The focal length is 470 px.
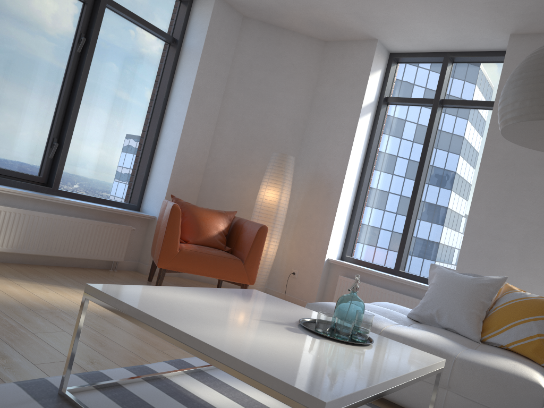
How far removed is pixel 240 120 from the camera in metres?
5.28

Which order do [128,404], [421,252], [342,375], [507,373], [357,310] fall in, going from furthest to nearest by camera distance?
1. [421,252]
2. [507,373]
3. [357,310]
4. [128,404]
5. [342,375]

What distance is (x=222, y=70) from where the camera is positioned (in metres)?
5.17

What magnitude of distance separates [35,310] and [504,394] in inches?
102

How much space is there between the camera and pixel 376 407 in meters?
2.53

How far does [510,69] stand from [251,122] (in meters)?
2.62

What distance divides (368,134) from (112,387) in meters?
4.03

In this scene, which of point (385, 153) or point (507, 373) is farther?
point (385, 153)

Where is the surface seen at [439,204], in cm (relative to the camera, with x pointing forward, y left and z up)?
(485, -172, 0)

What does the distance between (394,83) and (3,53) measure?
12.8 feet

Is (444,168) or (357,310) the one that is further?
(444,168)

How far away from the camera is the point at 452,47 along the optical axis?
4797 mm

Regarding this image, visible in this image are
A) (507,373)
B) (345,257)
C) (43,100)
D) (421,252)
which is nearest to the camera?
(507,373)

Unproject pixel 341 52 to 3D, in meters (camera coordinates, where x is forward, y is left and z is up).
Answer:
(5.28, -0.78, 1.70)

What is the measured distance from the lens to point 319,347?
1.72m

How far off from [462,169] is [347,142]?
1.19 metres

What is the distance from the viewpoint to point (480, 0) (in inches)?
152

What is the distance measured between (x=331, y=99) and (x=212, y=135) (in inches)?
54.3

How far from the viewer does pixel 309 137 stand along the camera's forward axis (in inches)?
210

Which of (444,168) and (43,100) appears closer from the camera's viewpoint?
(43,100)

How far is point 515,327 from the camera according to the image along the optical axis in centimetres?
276

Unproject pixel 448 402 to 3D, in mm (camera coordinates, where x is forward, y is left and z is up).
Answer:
(2360, -882, -996)

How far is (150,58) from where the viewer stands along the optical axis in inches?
196
